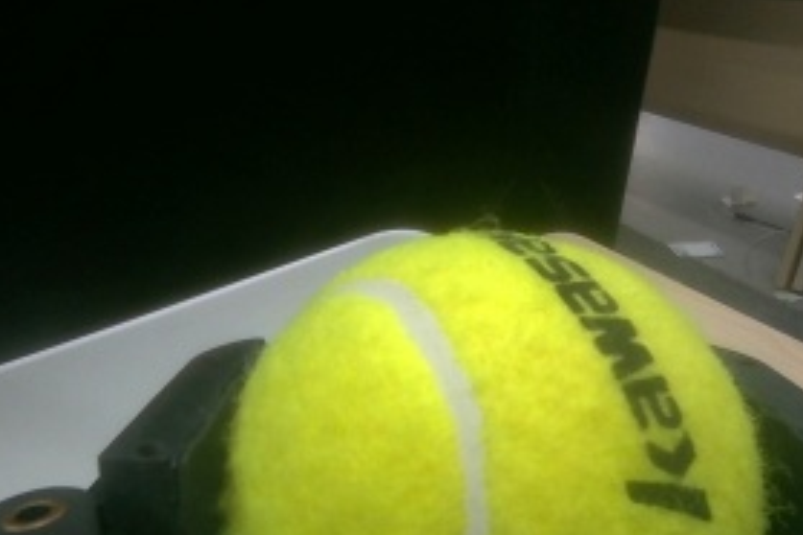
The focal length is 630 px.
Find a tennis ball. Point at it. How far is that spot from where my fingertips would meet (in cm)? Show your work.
Where the fingertips would meet: pixel (462, 372), depth ≈ 11.2 cm
Tennis ball: pixel (493, 501), depth ≈ 5.6 cm
Forward = object depth − fingertip depth = 5.6 − 11.2 = -5.6 cm
Right of the fingertips ≈ -0.2 cm
Down from the fingertips ≈ 0.8 cm
Distance = √(forward² + right² + down²) = √((-5.6)² + (-0.2)² + 0.8²) = 5.7 cm
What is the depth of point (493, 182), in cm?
141.2
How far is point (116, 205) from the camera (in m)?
1.025
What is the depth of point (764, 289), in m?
1.640
